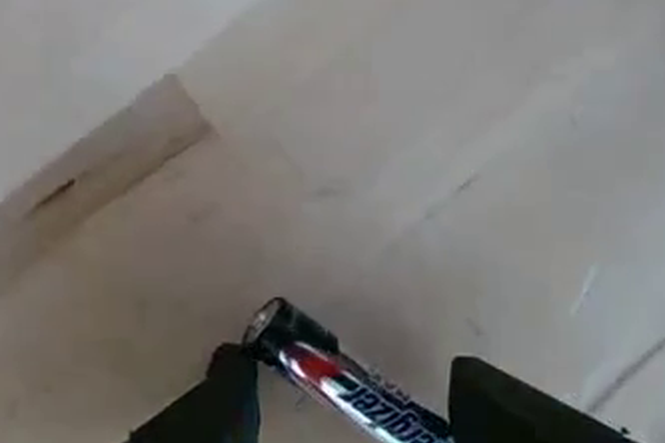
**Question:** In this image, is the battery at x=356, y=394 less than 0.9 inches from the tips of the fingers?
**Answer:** Yes

